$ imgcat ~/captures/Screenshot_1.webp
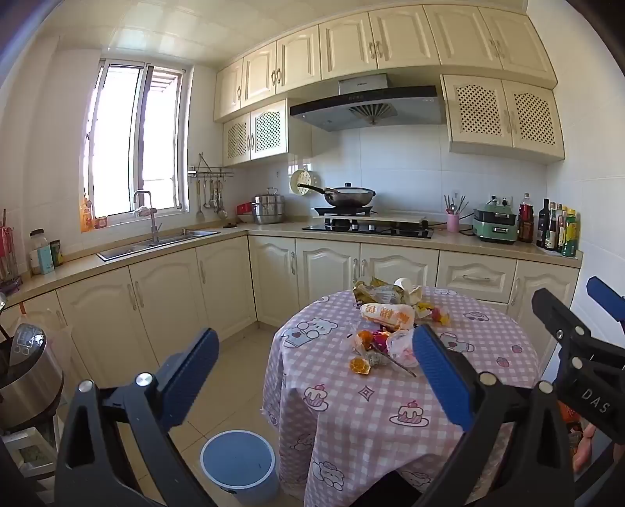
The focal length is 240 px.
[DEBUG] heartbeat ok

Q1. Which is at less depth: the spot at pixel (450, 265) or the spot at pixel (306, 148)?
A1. the spot at pixel (450, 265)

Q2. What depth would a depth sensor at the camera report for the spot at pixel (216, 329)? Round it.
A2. approximately 58 inches

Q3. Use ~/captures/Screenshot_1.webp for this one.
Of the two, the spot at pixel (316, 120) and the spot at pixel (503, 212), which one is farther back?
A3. the spot at pixel (316, 120)

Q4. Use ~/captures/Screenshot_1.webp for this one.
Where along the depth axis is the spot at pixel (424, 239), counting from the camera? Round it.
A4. approximately 42 inches

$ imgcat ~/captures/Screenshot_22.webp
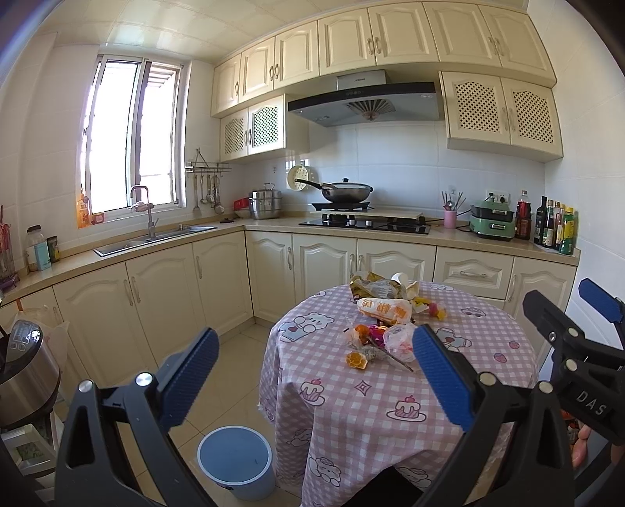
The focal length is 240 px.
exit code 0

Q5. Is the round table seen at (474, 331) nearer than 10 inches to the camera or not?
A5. nope

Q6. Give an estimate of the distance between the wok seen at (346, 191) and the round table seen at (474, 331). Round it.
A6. approximately 46 inches

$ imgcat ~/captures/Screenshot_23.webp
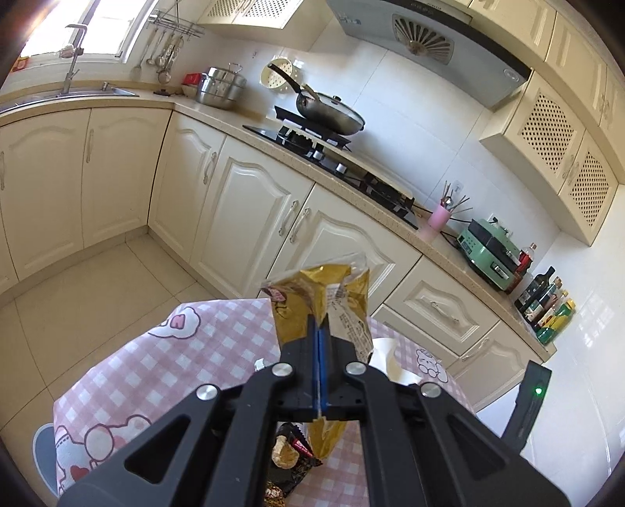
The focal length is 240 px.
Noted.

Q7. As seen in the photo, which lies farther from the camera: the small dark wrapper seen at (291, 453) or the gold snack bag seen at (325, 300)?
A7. the small dark wrapper

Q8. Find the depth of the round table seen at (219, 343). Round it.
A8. approximately 9 inches

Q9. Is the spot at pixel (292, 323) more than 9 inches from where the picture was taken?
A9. nope

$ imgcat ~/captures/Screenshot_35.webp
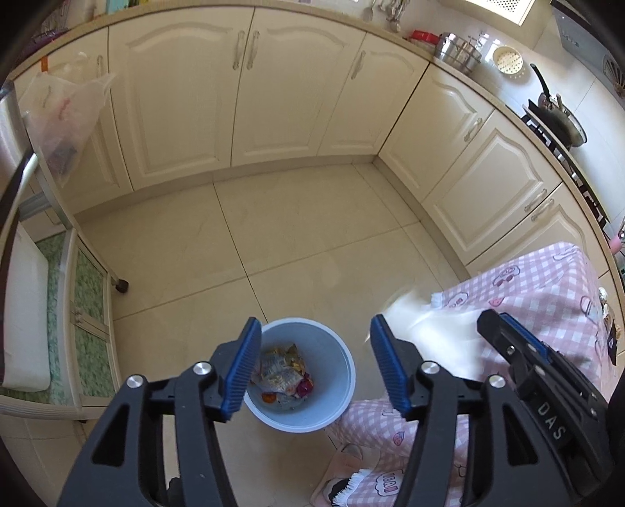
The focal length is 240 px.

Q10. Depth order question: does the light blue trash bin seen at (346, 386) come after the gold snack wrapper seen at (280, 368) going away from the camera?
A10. nope

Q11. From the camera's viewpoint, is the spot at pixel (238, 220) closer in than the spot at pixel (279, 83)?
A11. nope

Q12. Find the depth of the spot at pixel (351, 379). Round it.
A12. approximately 18 inches

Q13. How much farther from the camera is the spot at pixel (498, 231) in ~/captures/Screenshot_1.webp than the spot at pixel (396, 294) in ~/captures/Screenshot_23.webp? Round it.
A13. 6 inches

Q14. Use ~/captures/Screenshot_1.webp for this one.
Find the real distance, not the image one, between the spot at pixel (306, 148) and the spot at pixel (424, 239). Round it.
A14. approximately 49 inches

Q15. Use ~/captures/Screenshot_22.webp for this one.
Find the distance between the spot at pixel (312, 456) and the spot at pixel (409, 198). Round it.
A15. approximately 64 inches

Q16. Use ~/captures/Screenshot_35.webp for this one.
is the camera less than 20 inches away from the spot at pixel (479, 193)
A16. nope

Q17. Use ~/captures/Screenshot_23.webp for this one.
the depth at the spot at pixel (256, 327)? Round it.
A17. approximately 10 inches

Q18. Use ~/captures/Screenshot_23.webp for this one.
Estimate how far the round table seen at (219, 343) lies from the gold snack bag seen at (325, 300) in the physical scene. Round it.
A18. approximately 7 inches

